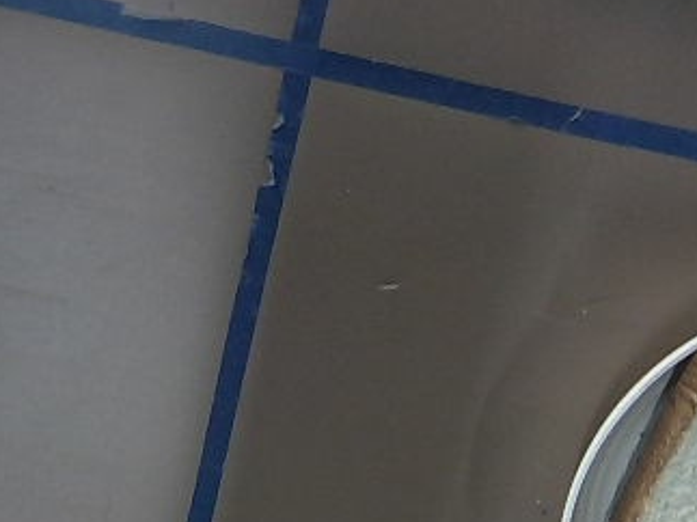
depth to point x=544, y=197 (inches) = 14.8
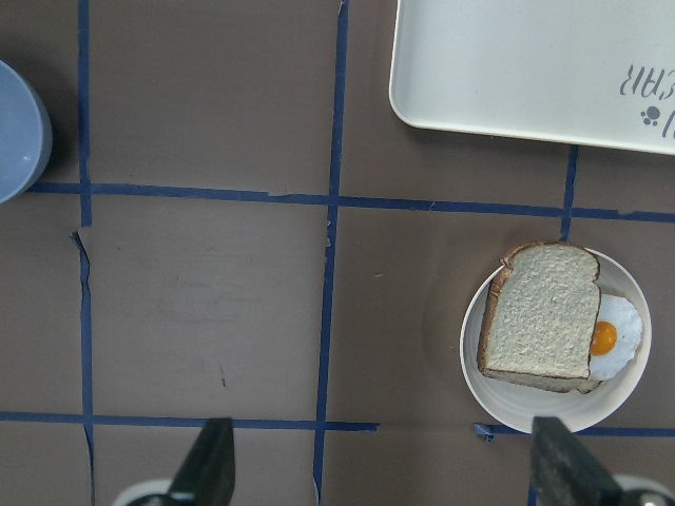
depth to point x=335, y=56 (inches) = 18.4
